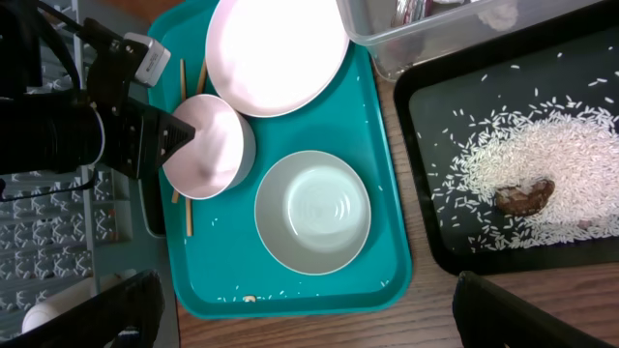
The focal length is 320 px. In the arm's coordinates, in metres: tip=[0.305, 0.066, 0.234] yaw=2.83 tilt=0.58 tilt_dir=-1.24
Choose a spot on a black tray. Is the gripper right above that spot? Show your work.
Black tray: at (581, 30)
Going straight down, the gripper lands at: (393, 214)
Error right in the image ≈ 0.151 m
Error up in the image ≈ 0.156 m
Image right, in the arm's axes = (cos(yaw), sin(yaw)) = (cos(2.83), sin(2.83)) = (-0.952, 0.307)
Image up, in the arm's axes = (-sin(yaw), cos(yaw)) = (-0.307, -0.952)
Move = error right · image right + error up · image up = 0.151 · (-0.952, 0.307) + 0.156 · (-0.307, -0.952) = (-0.192, -0.102) m
Target = tip + move = (0.305, 0.066) + (-0.192, -0.102) = (0.113, -0.036) m
Length of the move = √((-0.192)² + (-0.102)²) = 0.217 m
Lined up (within 0.02 m)? 0.217 ≥ 0.02, so no
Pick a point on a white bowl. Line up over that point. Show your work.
White bowl: at (312, 213)
Going straight down, the gripper lands at: (393, 214)
Error right in the image ≈ -0.086 m
Error up in the image ≈ -0.003 m
Image right, in the arm's axes = (cos(yaw), sin(yaw)) = (cos(2.83), sin(2.83)) = (-0.952, 0.307)
Image up, in the arm's axes = (-sin(yaw), cos(yaw)) = (-0.307, -0.952)
Move = error right · image right + error up · image up = -0.086 · (-0.952, 0.307) + (-0.003) · (-0.307, -0.952) = (0.083, -0.024) m
Target = tip + move = (0.305, 0.066) + (0.083, -0.024) = (0.388, 0.042) m
Length of the move = √(0.083² + (-0.024)²) = 0.086 m
Already lined up (within 0.02 m)? 0.086 ≥ 0.02, so no
